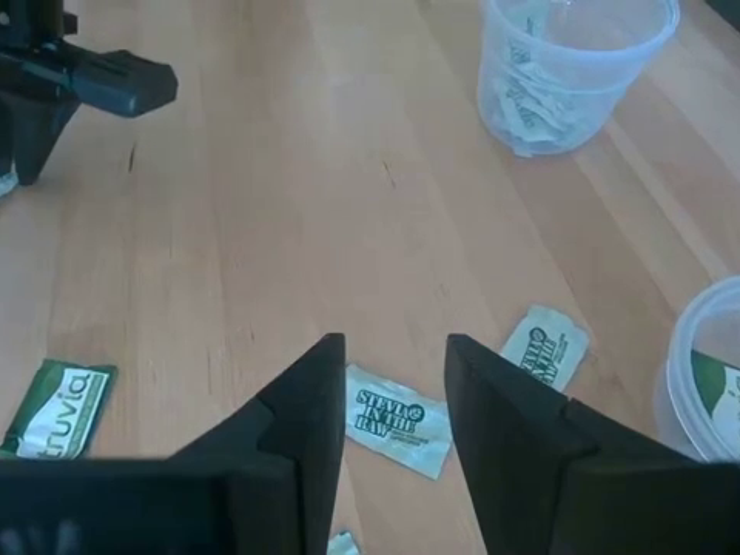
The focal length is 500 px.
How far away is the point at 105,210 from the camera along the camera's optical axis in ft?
1.00

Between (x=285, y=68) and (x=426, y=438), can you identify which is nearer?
(x=426, y=438)

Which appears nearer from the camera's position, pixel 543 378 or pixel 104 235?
pixel 543 378

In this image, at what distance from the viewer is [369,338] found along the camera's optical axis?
26.1 centimetres

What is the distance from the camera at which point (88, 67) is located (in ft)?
0.83

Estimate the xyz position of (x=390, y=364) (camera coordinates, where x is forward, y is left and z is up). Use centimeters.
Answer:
(25.3, -1.0, -4.4)

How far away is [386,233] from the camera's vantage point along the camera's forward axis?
0.977ft

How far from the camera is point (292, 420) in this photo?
6.3 cm

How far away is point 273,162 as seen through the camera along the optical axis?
1.076 ft

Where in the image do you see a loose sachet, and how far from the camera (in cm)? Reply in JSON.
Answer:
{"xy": [400, 420], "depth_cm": 23.7}

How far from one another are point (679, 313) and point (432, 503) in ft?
0.55

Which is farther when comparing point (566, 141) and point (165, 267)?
point (566, 141)

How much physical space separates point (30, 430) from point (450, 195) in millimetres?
260

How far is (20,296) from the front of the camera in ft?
0.89

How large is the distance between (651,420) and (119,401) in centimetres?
25.7

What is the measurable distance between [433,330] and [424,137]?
146 mm

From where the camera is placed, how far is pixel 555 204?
1.023ft

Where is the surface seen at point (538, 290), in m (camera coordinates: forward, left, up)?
(0.278, -0.093, -0.007)
